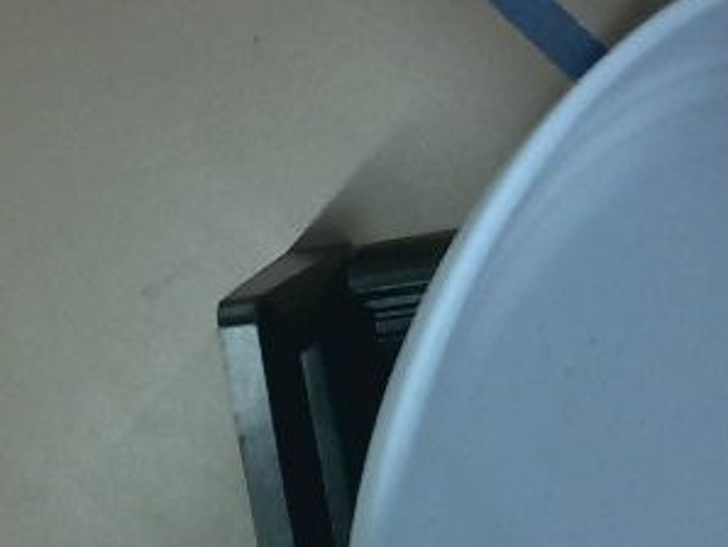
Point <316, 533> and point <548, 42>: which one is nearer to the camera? Point <316, 533>
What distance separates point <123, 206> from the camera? 27.0 cm
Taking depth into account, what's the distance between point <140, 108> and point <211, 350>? 6.1 cm
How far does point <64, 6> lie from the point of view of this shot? 26.4 cm
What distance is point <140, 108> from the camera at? 26.6 cm
